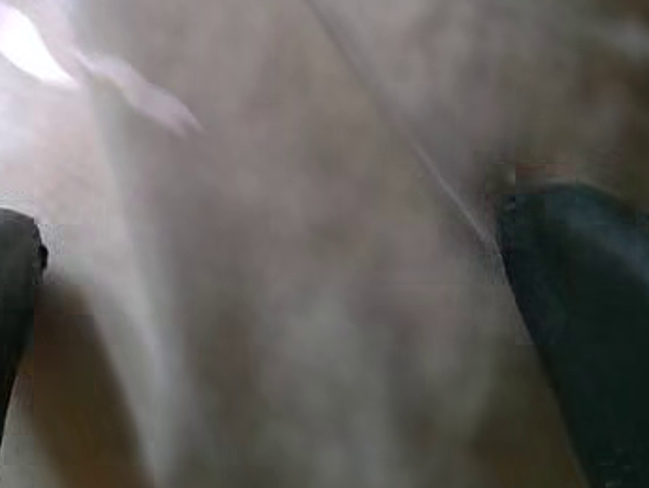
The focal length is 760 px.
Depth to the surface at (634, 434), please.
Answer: 7.6 cm
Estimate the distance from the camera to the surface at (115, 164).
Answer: 10.4 cm
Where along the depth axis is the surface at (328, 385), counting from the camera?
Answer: 9.9 cm
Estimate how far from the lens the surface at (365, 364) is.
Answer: 10.0 cm
